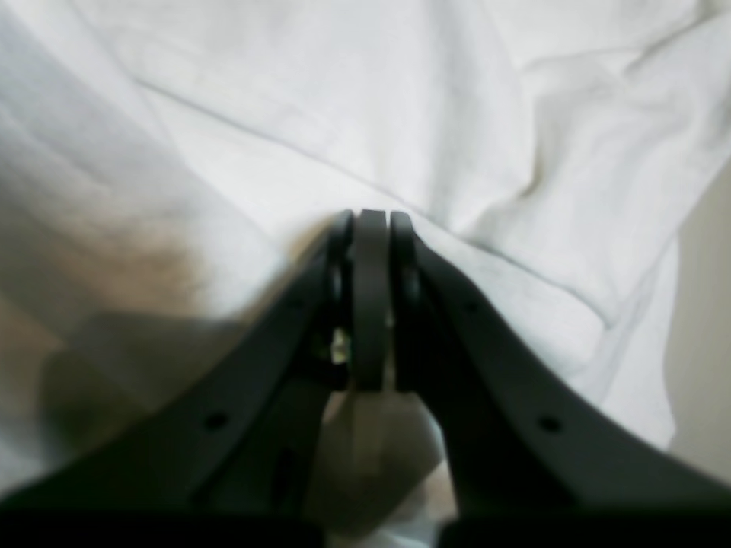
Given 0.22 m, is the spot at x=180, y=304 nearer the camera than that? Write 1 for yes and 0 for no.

1

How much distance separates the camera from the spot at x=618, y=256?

0.134 m

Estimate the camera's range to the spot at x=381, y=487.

0.106 m

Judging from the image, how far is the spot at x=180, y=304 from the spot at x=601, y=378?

0.132 m

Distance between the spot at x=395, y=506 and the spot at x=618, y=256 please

0.104 m

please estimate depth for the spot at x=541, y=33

0.129 m

